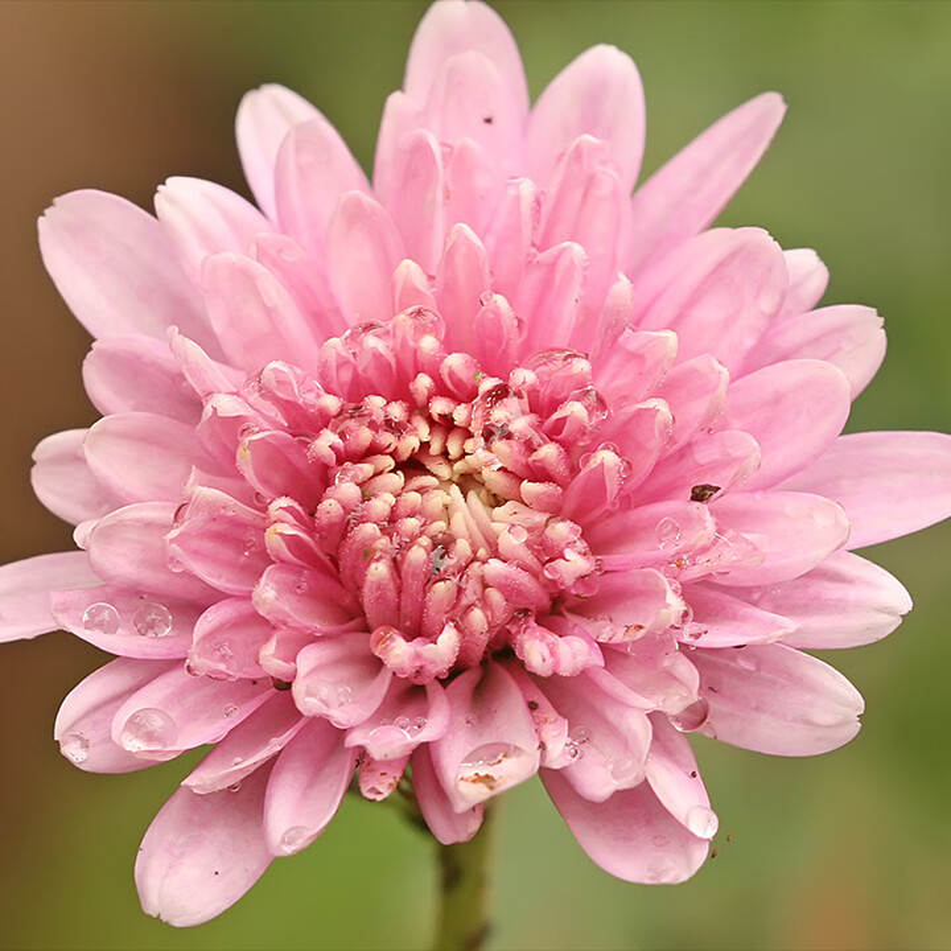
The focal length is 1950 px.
distance from the clear water bead @ (149, 731) to the outer pink petal @ (702, 178) - 4.8 cm
viewer distance to the clear water bead @ (149, 731) - 10.4 cm
depth at the outer pink petal @ (702, 178) - 12.0 cm
the point at (101, 707) camera range - 10.8 cm
camera range to the point at (827, 388) - 10.8 cm
